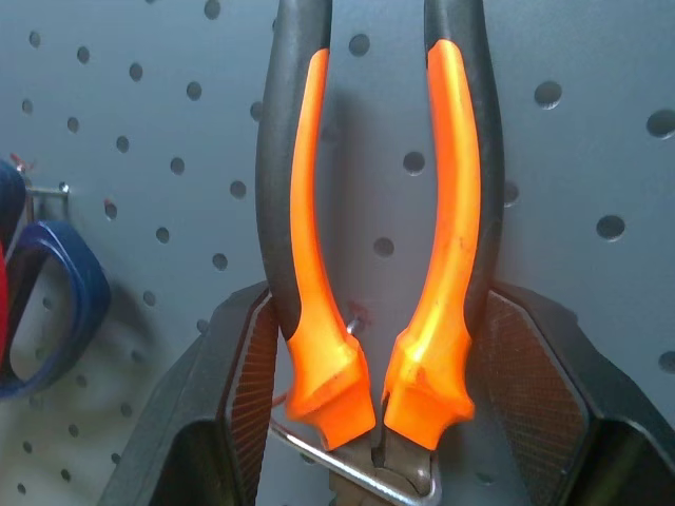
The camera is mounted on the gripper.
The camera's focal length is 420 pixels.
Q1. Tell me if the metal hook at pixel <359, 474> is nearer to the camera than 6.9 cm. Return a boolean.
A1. false

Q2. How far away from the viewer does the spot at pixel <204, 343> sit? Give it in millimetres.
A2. Depth: 73 mm.

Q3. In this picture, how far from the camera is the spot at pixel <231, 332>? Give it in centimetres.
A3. 7.5 cm.

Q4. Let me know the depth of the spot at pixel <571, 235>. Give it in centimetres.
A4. About 9.9 cm.

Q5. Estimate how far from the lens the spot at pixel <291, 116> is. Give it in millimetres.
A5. The depth is 79 mm.

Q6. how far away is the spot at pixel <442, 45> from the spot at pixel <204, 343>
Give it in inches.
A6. Around 2.8 in.

